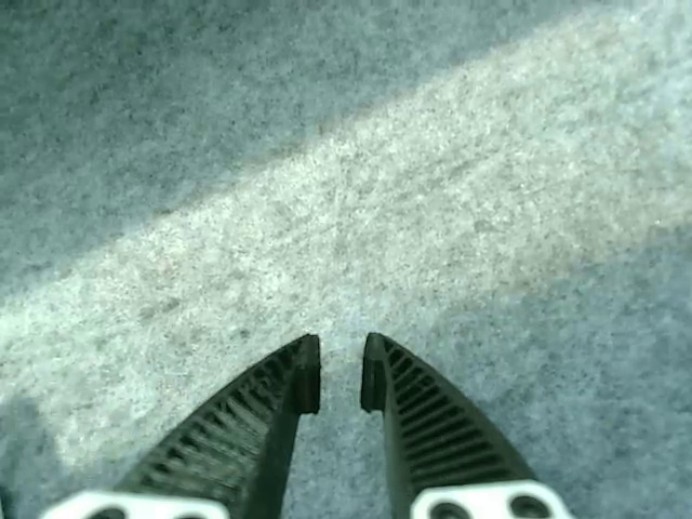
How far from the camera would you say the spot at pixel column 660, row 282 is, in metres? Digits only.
0.137
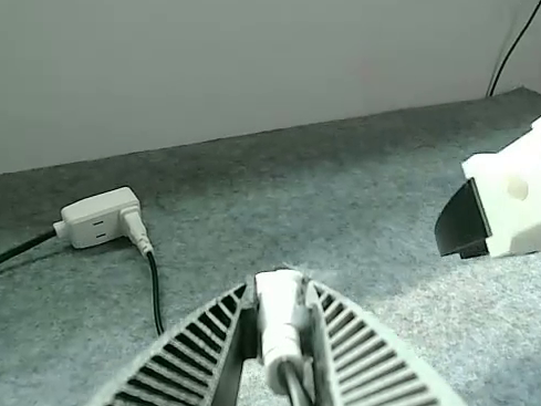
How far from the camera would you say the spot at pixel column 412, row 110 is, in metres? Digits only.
0.635
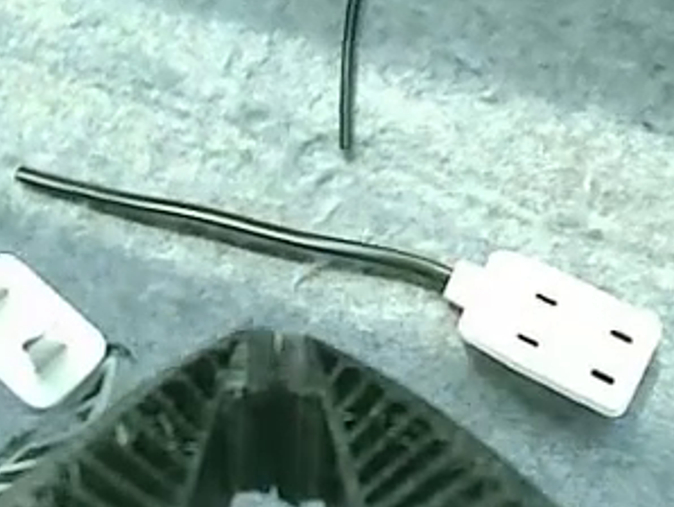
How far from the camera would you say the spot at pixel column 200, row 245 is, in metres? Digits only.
0.290
